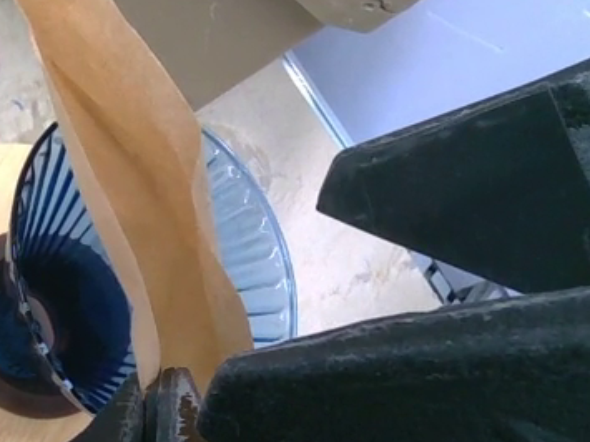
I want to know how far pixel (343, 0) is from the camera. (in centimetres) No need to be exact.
32
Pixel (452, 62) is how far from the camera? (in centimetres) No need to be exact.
55
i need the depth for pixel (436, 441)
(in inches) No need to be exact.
3
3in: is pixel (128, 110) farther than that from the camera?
yes
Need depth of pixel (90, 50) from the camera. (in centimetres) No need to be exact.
11
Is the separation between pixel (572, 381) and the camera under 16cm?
yes
